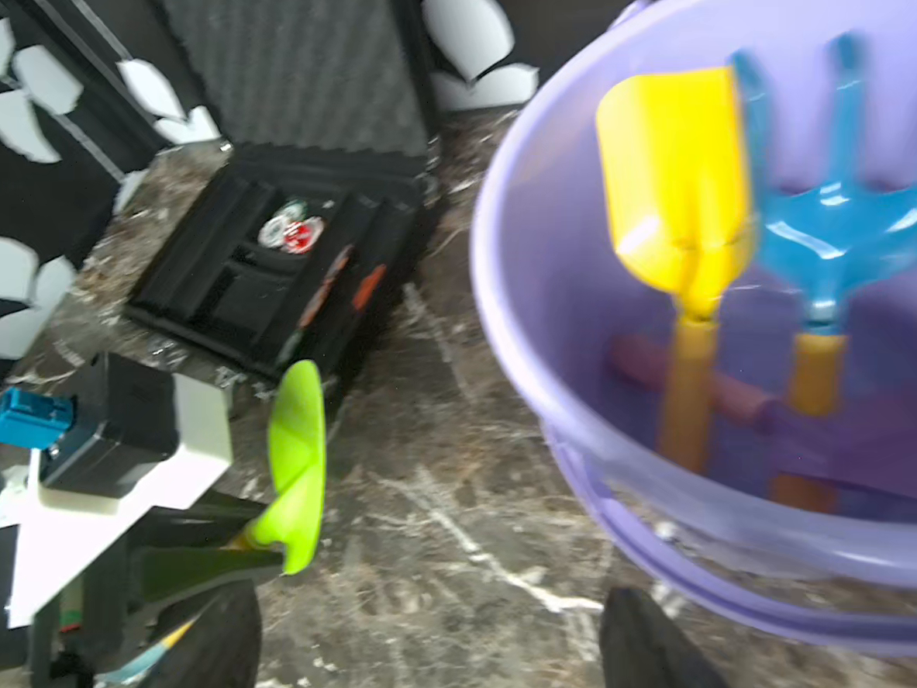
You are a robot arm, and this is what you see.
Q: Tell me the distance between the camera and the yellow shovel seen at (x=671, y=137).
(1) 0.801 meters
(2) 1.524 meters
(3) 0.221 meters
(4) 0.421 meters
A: (3) 0.221 meters
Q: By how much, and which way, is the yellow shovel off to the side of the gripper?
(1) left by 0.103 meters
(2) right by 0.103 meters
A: (2) right by 0.103 meters
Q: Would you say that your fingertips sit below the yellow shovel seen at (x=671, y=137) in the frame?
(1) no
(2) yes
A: (2) yes
